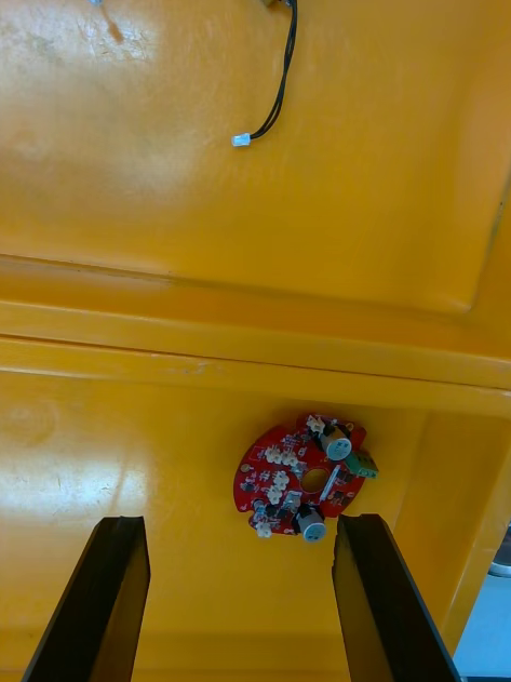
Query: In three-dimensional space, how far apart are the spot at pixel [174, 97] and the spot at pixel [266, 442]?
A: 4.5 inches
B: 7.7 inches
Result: B
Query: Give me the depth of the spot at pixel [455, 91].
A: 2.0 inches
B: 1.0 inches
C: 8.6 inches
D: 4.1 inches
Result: C
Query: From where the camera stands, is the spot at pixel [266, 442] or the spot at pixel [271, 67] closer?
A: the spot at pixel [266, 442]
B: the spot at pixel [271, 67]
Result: B
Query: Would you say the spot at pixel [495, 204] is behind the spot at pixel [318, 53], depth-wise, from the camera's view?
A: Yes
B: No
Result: A
